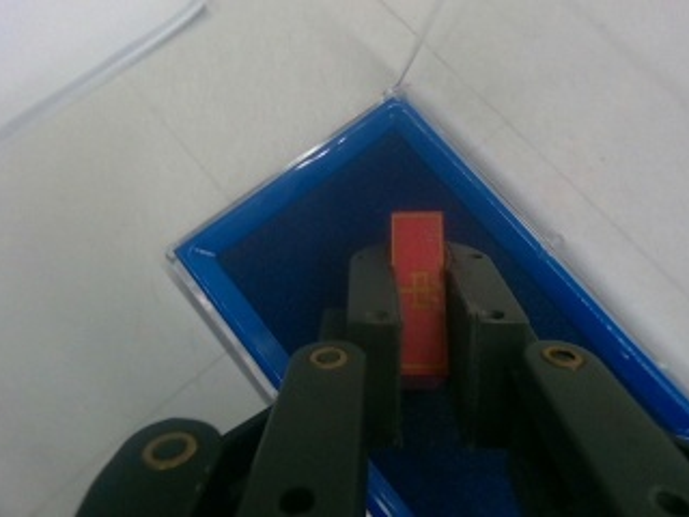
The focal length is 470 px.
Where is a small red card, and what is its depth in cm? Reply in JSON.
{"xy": [418, 296], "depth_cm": 9.5}
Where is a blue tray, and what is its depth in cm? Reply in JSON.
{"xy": [242, 291], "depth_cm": 12.7}
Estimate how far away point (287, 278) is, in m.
0.129
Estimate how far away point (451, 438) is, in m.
0.120
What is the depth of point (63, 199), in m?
0.148
